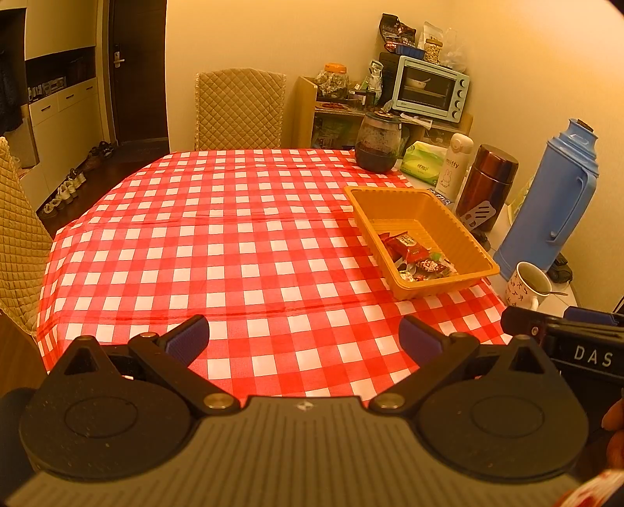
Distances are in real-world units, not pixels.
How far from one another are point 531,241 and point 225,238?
0.583 meters

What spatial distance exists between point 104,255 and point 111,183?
2.148 m

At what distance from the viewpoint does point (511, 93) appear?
0.953 metres

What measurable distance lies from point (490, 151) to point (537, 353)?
650 millimetres

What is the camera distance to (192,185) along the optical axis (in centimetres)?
64.3

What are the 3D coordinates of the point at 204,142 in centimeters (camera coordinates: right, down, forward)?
(-48.1, -50.5, 129.8)

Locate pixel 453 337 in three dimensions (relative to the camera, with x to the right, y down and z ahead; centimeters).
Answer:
(5.5, 3.3, 9.3)

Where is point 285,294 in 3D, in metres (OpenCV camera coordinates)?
(-0.026, 0.070, 0.424)

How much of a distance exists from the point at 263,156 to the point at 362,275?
1.634 ft

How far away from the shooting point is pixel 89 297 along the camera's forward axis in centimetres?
36.2

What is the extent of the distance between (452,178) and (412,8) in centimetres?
133.1

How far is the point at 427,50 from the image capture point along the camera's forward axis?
1144 millimetres

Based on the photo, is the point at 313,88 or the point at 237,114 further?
the point at 237,114

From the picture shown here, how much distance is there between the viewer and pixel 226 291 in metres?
0.414

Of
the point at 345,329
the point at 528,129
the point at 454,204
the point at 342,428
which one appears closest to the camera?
the point at 342,428

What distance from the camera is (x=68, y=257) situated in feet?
1.372

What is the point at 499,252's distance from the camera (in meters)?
0.523

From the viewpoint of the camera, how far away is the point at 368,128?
2.434 ft

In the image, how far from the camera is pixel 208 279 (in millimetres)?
429

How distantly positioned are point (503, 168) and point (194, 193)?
711 millimetres

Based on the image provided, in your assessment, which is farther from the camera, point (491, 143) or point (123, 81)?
point (123, 81)

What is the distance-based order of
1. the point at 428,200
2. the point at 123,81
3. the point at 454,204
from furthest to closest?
the point at 123,81 > the point at 454,204 > the point at 428,200

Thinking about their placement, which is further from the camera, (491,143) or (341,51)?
(341,51)
